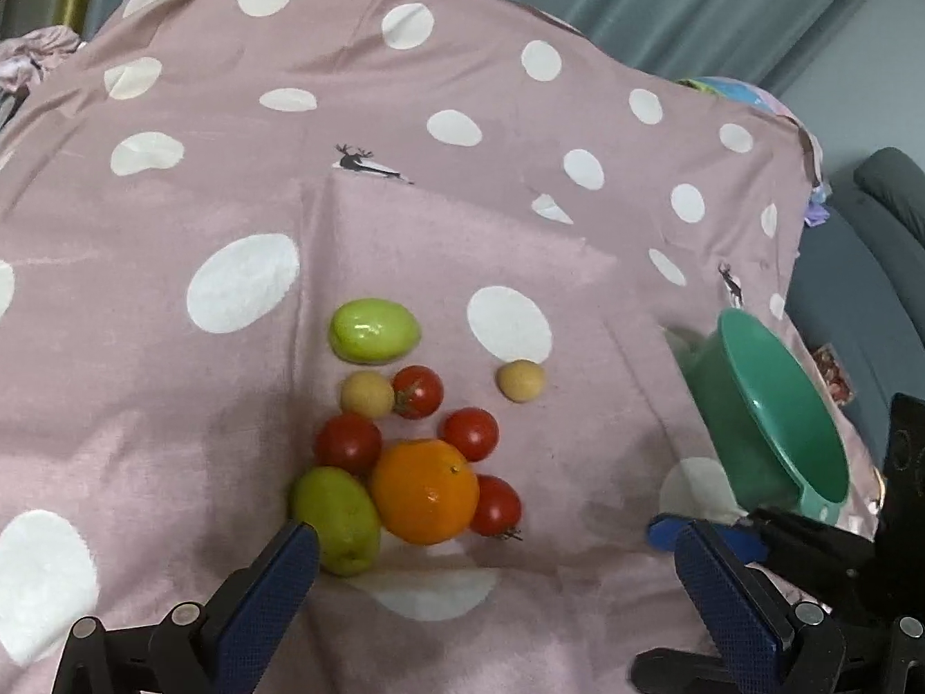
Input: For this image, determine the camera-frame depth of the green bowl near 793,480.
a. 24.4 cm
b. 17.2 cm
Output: a
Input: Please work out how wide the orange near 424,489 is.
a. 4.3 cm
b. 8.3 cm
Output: a
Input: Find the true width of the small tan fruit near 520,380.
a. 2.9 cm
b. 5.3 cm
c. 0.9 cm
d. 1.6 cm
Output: a
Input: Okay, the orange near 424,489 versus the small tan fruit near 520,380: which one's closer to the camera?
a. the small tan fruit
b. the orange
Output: b
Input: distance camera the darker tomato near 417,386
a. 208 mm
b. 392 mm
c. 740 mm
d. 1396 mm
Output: a
